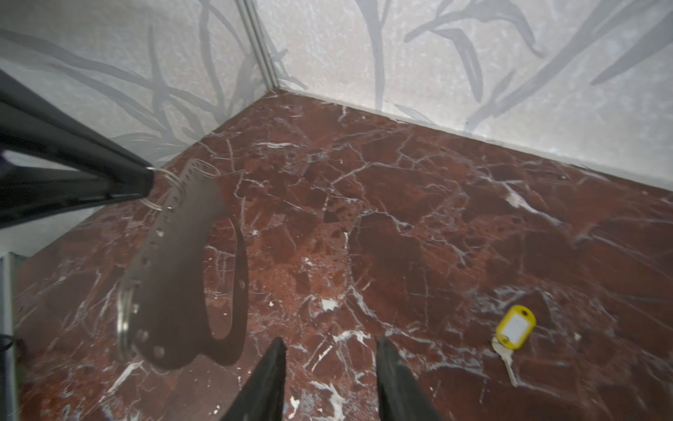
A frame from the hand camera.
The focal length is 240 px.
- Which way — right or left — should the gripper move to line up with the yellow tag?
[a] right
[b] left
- a
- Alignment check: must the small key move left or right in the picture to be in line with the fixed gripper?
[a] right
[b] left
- b
